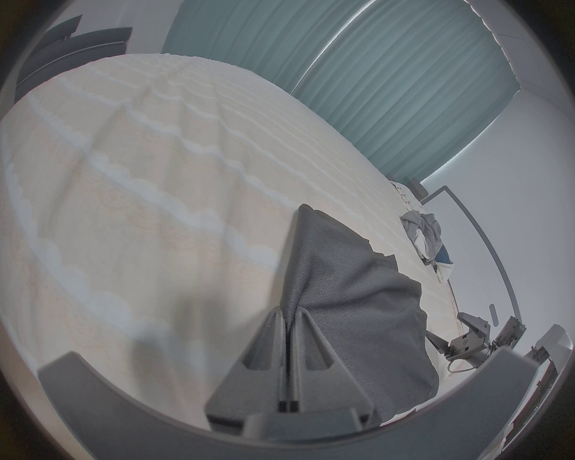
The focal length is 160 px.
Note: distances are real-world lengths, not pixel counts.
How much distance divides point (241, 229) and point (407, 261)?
0.429m

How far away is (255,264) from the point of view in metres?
0.111

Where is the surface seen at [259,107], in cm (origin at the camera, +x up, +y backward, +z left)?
(29.7, -31.2, 6.7)

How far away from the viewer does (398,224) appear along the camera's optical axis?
0.498 metres

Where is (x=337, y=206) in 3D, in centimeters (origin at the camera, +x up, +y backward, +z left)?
(3.9, -24.5, -8.1)

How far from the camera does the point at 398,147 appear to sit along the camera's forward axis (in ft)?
4.194

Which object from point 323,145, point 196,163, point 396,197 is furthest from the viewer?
point 396,197

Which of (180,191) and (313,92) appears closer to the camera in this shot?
(180,191)

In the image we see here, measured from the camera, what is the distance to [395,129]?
3.795ft

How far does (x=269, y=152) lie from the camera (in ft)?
0.688

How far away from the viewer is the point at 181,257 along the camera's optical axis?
8.1 centimetres

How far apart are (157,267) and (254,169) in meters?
0.139

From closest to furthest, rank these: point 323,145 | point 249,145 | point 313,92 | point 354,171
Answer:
point 249,145 → point 323,145 → point 354,171 → point 313,92

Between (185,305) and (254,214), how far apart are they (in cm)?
8.9

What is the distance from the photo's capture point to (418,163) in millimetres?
1341

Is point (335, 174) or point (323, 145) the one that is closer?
point (335, 174)

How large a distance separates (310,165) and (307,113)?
2.171 feet

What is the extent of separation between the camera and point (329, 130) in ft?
2.543

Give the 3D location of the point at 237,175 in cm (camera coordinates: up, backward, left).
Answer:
(5.6, -14.8, 5.0)

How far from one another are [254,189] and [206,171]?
1.95 inches

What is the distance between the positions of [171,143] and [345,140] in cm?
111.1

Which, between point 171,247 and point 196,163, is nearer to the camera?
point 171,247

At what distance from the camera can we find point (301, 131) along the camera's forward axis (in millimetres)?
373
